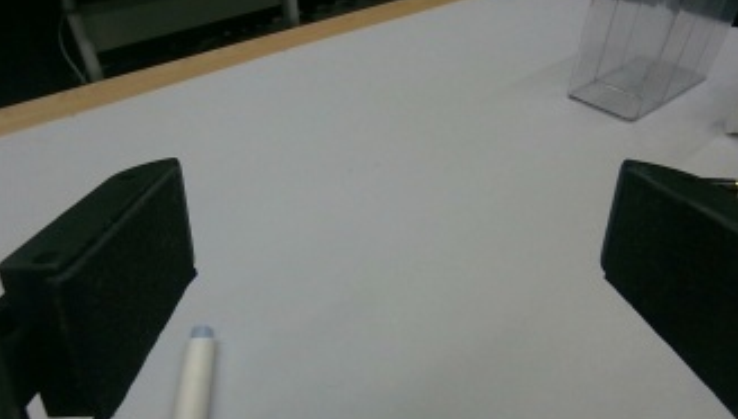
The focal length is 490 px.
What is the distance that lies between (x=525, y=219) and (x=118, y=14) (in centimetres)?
176.2

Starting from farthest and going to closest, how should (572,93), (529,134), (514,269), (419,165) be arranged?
(572,93)
(529,134)
(419,165)
(514,269)

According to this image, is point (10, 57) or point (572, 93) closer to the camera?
point (572, 93)

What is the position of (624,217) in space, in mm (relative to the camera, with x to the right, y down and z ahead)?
(48, 1, 92)

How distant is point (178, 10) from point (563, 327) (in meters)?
1.864

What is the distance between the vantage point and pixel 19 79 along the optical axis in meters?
1.680

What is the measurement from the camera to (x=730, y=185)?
30.1 centimetres

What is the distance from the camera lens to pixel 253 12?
6.264ft

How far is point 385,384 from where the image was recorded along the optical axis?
0.210m

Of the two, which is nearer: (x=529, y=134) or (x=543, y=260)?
(x=543, y=260)

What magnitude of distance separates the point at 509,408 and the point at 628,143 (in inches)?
9.33

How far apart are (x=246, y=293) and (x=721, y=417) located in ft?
0.705

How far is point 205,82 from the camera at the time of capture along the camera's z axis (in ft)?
1.456

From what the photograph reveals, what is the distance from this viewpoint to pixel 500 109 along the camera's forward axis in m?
0.394

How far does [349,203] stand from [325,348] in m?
0.104

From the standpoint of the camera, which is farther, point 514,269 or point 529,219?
point 529,219

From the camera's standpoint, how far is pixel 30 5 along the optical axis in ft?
5.041

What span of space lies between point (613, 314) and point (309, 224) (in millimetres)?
168

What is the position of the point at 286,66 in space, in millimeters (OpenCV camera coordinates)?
(-79, -137, 466)

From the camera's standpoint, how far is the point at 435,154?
345mm

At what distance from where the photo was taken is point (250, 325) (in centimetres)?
23.5

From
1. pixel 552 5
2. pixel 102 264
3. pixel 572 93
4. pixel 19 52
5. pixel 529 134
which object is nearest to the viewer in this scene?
pixel 102 264

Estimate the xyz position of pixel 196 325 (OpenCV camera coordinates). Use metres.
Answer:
(-0.084, 0.056, 0.237)
